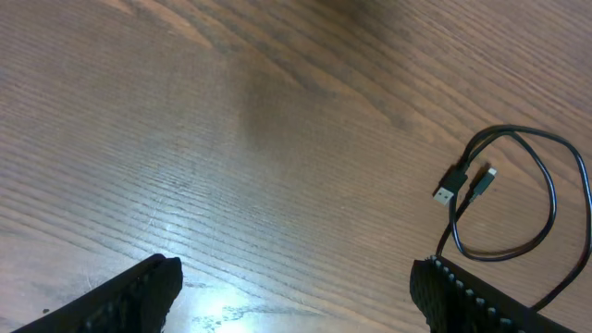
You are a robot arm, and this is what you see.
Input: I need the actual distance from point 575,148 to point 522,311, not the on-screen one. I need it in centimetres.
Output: 33.9
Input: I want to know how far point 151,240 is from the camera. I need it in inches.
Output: 9.3
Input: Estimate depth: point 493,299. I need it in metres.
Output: 0.067
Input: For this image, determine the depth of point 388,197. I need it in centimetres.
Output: 27.0
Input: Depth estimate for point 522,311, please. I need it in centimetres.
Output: 6.2
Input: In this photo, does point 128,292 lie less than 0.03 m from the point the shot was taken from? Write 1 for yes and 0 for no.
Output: 0
